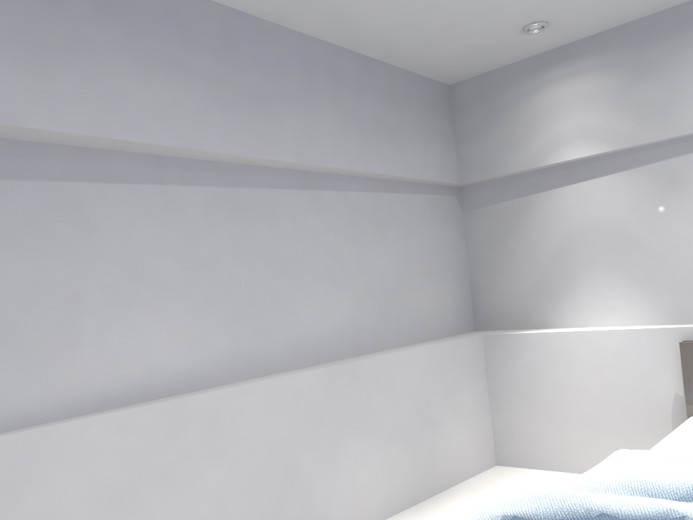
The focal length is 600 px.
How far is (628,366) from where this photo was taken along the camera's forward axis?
3613 millimetres

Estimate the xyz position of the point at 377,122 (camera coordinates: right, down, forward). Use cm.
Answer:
(20, -87, 378)

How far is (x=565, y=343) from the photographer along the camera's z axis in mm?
3835

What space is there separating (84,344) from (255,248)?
99 centimetres

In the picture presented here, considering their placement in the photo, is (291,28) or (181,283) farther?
(291,28)

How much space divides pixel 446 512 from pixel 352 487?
0.59 metres

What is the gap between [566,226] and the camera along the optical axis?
4.02 m

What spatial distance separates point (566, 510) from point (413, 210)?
8.40 ft

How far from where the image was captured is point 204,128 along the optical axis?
2.79 m

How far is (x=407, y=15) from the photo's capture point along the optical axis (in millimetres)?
3272

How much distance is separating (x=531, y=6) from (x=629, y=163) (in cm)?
117

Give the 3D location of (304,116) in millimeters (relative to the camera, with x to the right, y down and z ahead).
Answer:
(-228, -789, 3294)

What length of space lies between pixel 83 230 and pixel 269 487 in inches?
57.3

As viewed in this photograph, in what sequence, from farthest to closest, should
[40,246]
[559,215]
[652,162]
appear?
1. [559,215]
2. [652,162]
3. [40,246]

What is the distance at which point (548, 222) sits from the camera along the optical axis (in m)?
4.11

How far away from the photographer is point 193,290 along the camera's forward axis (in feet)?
9.26

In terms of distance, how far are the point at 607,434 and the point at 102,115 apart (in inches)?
131

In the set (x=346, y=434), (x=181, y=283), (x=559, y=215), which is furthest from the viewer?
(x=559, y=215)

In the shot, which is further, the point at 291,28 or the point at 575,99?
the point at 575,99

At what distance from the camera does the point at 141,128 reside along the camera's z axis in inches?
100

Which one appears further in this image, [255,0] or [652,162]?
[652,162]

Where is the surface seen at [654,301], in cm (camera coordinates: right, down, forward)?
(188, 25, 366)

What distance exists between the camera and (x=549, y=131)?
13.1 ft
